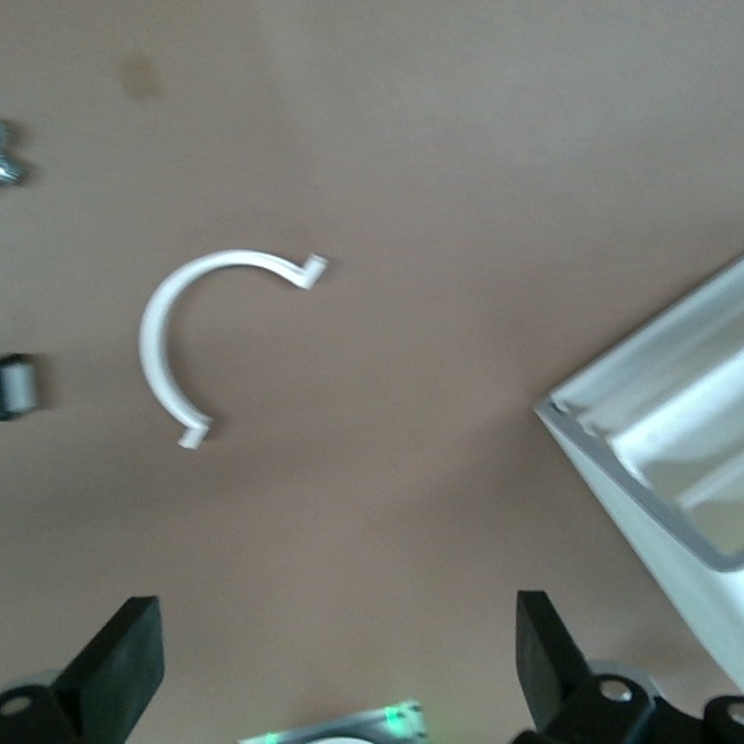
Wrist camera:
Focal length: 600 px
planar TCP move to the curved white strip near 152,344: left: 17.9 centimeters and up: 6.1 centimeters
